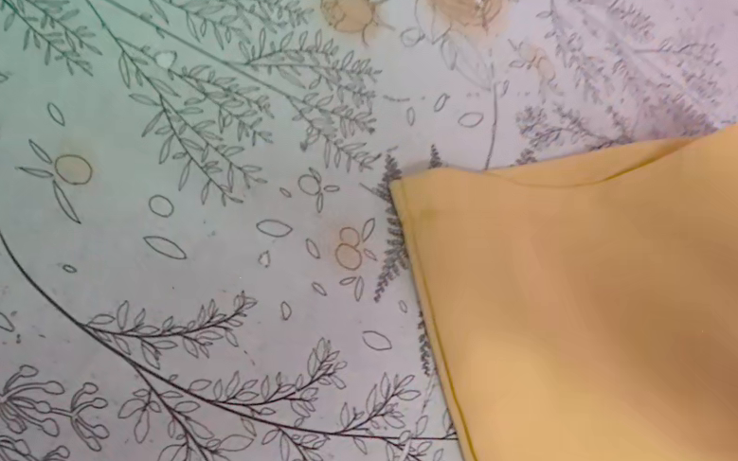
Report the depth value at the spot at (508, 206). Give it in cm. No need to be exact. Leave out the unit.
24
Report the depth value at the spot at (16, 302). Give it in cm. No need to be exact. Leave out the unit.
17
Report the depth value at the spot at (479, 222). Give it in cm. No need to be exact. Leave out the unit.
23
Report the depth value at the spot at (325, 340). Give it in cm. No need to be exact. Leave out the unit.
20
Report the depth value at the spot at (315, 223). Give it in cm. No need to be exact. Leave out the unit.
21
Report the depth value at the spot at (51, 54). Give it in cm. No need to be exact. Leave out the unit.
19
